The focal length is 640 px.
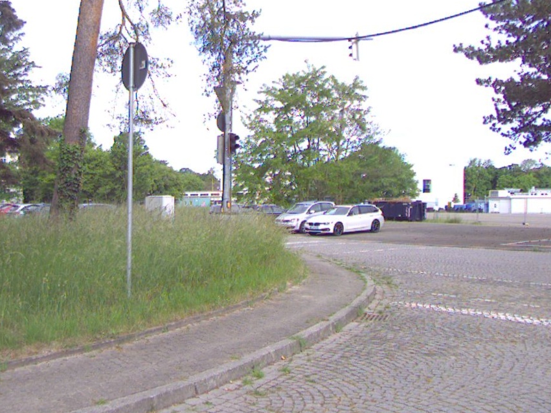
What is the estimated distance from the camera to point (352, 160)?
4174cm

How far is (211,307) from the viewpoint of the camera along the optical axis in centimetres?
842

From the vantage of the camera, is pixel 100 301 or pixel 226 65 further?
pixel 226 65

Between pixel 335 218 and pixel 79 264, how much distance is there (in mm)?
25323

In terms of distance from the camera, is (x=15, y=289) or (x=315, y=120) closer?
(x=15, y=289)

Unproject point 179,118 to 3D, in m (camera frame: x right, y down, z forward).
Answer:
(-2.39, -2.12, 15.73)

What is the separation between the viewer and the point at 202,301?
27.7ft

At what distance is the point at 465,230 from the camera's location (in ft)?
101

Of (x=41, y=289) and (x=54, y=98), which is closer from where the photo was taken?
(x=41, y=289)

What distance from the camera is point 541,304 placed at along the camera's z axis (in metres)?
10.4

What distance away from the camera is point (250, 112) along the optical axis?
4382 centimetres

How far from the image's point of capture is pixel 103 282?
7520 mm

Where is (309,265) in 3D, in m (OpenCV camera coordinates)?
(0.70, 1.30, 15.14)

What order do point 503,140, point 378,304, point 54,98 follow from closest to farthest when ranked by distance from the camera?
point 378,304 → point 54,98 → point 503,140

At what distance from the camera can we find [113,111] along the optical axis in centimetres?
1592

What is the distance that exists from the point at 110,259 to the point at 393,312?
4182 millimetres

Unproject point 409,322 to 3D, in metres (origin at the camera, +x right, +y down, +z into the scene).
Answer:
(1.66, 1.45, 8.81)

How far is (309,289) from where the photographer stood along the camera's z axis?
10.8 meters

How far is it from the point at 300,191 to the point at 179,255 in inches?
1282

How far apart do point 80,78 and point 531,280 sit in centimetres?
1003

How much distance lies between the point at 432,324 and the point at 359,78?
39.0 m

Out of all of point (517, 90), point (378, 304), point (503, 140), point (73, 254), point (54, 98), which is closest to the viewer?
point (73, 254)

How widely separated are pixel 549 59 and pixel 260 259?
71.0 feet
